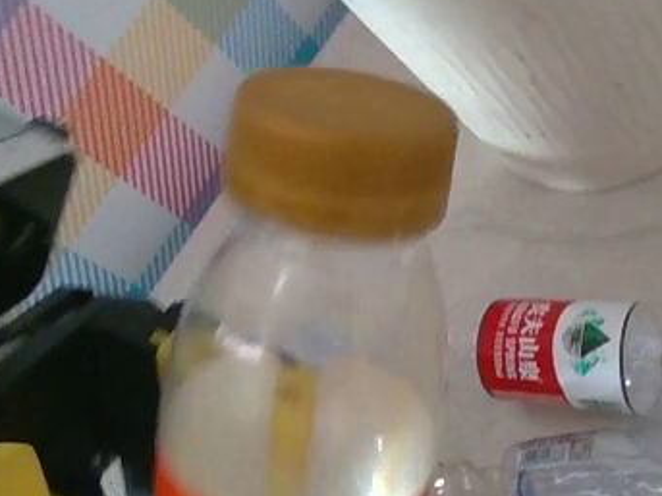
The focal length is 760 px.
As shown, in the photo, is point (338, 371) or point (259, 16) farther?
point (259, 16)

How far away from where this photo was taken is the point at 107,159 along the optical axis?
31.29 inches

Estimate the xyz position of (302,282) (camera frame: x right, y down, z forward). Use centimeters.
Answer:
(-0.5, 0.6, 13.0)

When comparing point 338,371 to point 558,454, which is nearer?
point 338,371

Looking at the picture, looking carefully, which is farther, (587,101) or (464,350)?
(464,350)

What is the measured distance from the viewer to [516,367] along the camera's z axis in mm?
436

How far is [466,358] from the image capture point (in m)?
0.530

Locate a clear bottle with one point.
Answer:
(651,473)

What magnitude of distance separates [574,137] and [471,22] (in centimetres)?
12.9

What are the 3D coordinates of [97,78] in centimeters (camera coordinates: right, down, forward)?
(-22.9, -16.9, 76.4)

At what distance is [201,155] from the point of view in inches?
33.82

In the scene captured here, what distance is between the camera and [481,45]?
15.69 inches

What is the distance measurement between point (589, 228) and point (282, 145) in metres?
0.437

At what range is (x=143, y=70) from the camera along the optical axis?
0.789m

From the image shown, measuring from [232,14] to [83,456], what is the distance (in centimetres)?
69.1

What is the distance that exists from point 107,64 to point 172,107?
0.272 ft

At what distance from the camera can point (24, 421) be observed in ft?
0.628

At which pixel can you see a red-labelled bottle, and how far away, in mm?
(572,354), 413 mm

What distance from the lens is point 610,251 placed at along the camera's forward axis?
497mm
